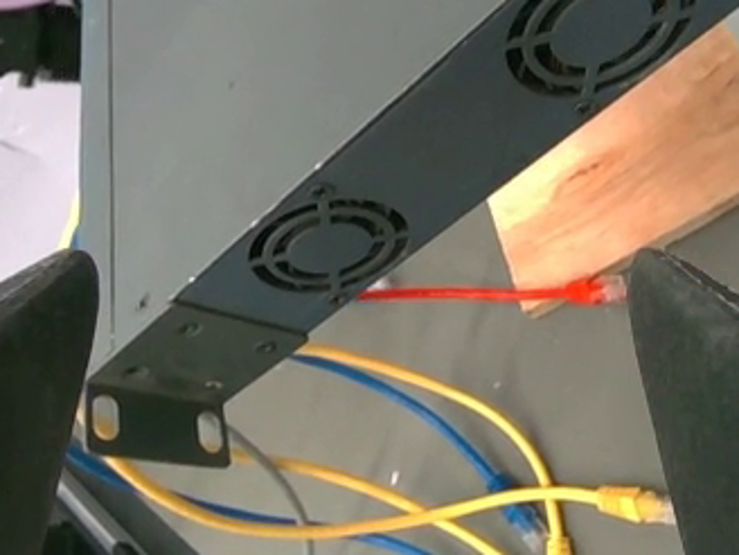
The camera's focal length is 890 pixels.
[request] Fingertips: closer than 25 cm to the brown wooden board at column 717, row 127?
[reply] no
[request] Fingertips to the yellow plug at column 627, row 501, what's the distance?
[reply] About 12.8 in from the yellow plug at column 627, row 501.
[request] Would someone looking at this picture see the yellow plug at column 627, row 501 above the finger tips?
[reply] No.
